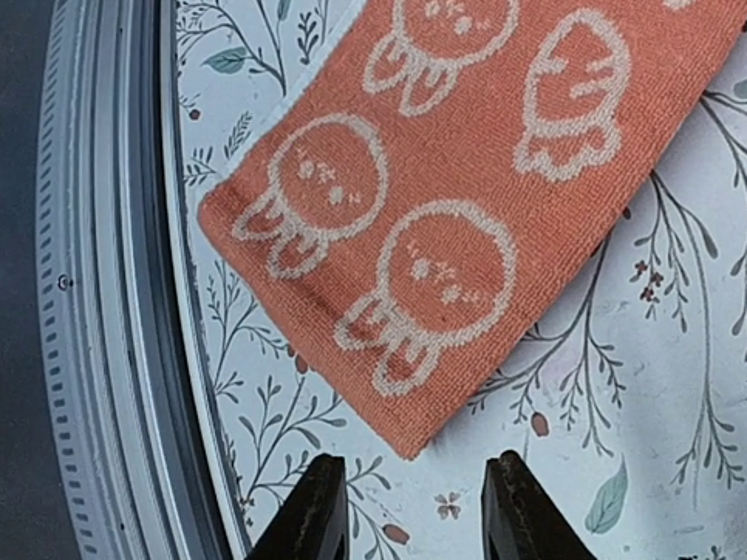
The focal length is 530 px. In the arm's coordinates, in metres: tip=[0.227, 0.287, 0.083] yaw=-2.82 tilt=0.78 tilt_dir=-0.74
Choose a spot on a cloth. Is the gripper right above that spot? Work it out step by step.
Cloth: at (506, 88)
Going straight down, the gripper lands at: (515, 410)
Gap right in the picture ≈ 0.006 m
Gap up in the picture ≈ 0.104 m
Picture right, in the arm's axes = (cos(yaw), sin(yaw)) = (cos(-2.82), sin(-2.82)) = (-0.949, -0.316)
Picture up, in the arm's axes = (-sin(yaw), cos(yaw)) = (0.316, -0.949)
Move = gap right × picture right + gap up × picture up = 0.006 × (-0.949, -0.316) + 0.104 × (0.316, -0.949) = (0.027, -0.101) m
New position = tip + move = (0.227, 0.287) + (0.027, -0.101) = (0.254, 0.186) m
Distance to move = √(0.027² + (-0.101)²) = 0.105 m
Lined up (within 0.02 m)? 0.105 ≥ 0.02, so no
